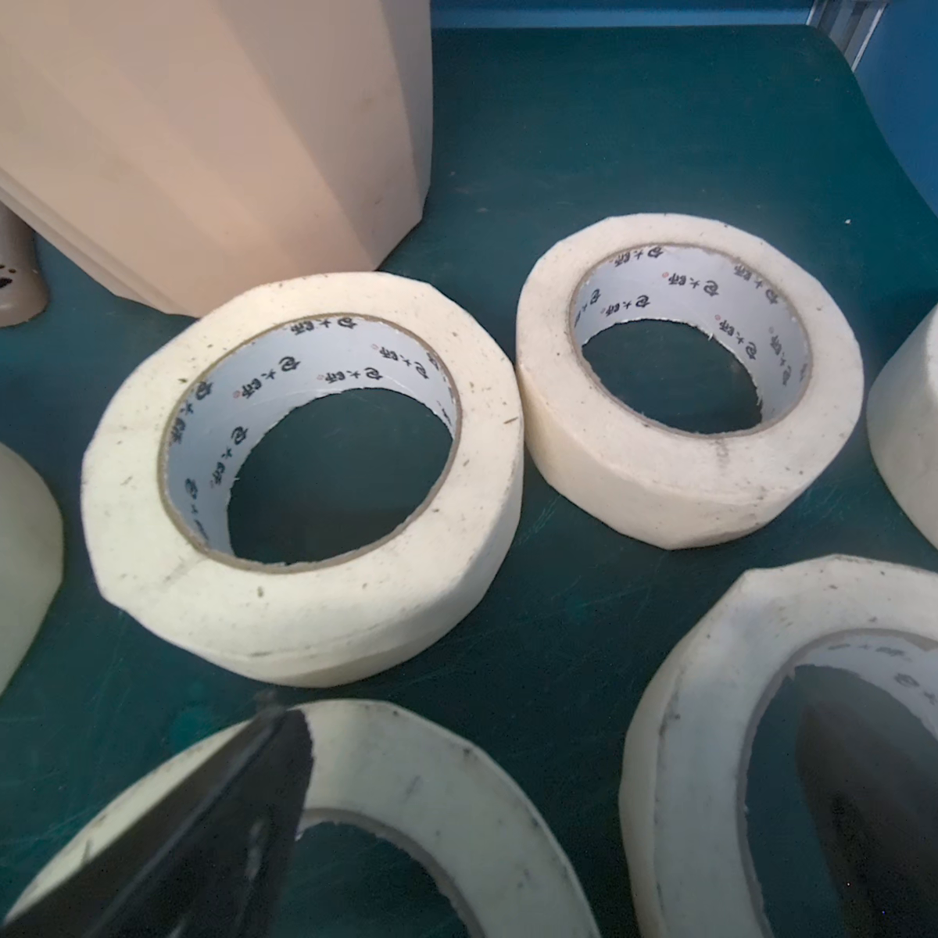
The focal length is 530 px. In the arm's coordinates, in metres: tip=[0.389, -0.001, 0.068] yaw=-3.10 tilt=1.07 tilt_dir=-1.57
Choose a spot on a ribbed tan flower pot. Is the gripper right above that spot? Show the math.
Ribbed tan flower pot: at (182, 147)
Going straight down, the gripper lands at: (527, 787)
Error right in the image ≈ -0.105 m
Error up in the image ≈ 0.139 m
Image right, in the arm's axes = (cos(yaw), sin(yaw)) = (cos(-3.10), sin(-3.10)) = (-0.999, -0.042)
Image up, in the arm's axes = (-sin(yaw), cos(yaw)) = (0.042, -0.999)
Move = error right × image right + error up × image up = -0.105 × (-0.999, -0.042) + 0.139 × (0.042, -0.999) = (0.111, -0.134) m
Target = tip + move = (0.389, -0.001) + (0.111, -0.134) = (0.500, -0.135) m
Distance to move = √(0.111² + (-0.134)²) = 0.174 m
Lined up (within 0.02 m)? 0.174 ≥ 0.02, so no
